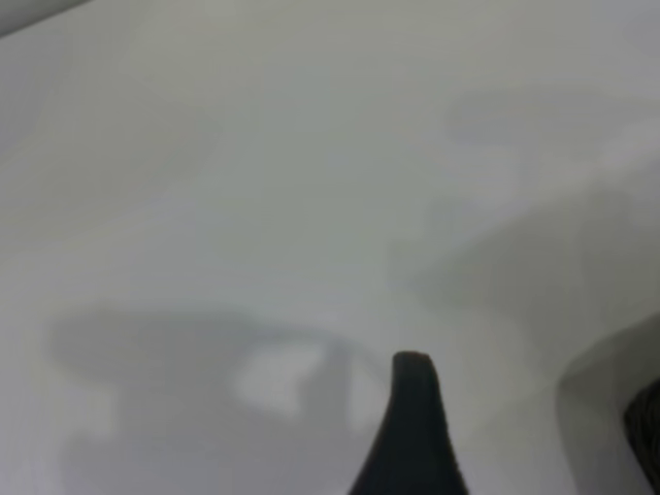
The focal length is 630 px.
Question: Determine the distance from the surface at [590, 311] to the surface at [626, 403].
A) 55 millimeters
B) 82 millimeters
C) 122 millimeters
D) 182 millimeters
Answer: A

Question: Which lies at the greater depth: the surface at [590, 311] or the surface at [125, 459]?
A) the surface at [125, 459]
B) the surface at [590, 311]
Answer: B

Question: Say how far the surface at [462, 24] is from the surface at [360, 335].
A) 899 millimeters
B) 200 millimeters
C) 1907 millimeters
D) 423 millimeters
Answer: B

Question: Estimate how far from the lens the surface at [360, 335] is.
A) 716 millimeters
B) 3168 millimeters
C) 341 millimeters
D) 1506 millimeters
Answer: C

Question: Depth of the surface at [626, 403] from the viewer?
A) 544 millimeters
B) 361 millimeters
C) 240 millimeters
D) 160 millimeters
Answer: B

Question: Range to the surface at [378, 260]?
A) 350 millimeters
B) 117 millimeters
C) 202 millimeters
Answer: A

